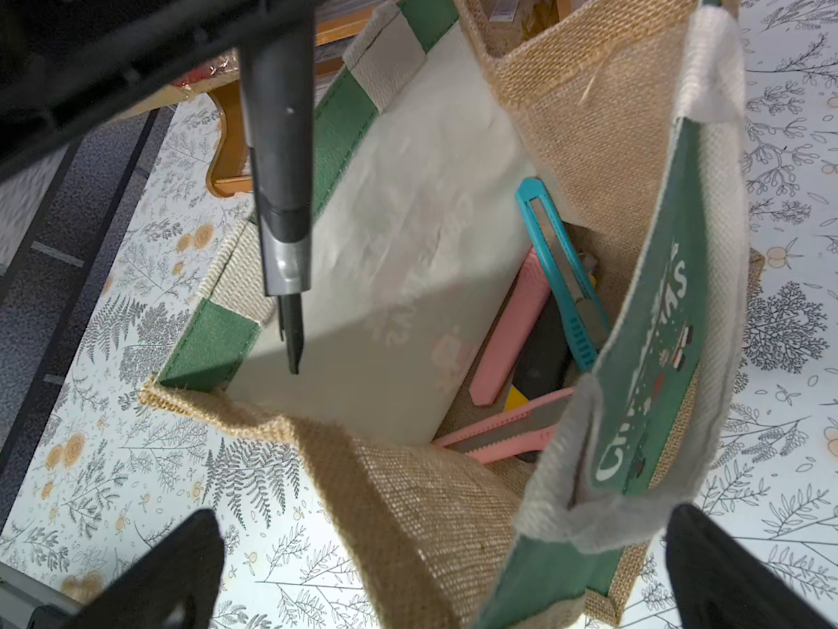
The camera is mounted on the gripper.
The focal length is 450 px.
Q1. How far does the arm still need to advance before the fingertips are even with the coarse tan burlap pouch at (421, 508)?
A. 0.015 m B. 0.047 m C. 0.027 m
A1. B. 0.047 m

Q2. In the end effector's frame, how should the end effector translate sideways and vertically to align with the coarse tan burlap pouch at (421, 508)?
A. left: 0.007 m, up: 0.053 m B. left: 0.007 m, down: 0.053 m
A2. B. left: 0.007 m, down: 0.053 m

